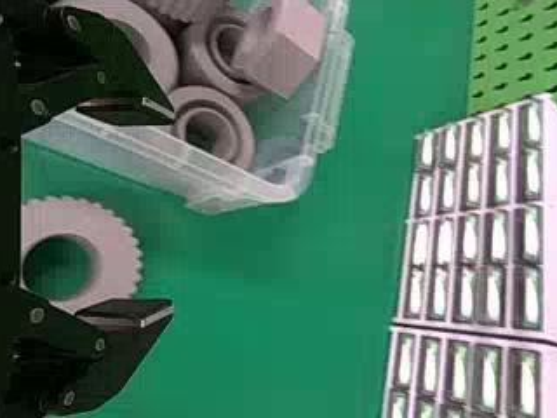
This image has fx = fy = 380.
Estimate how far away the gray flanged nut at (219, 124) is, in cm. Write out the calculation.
True span ≈ 9.1 cm
Endpoints: (169, 94), (255, 145)
Apparent span = √((255 - 169)² + (145 - 94)²) = 100 px
Distance = focal length · true span / apparent span = 380 · 9.1 / 100 = 34.6 cm
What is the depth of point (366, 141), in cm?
59.2
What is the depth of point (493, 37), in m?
0.83
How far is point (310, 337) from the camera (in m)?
0.47
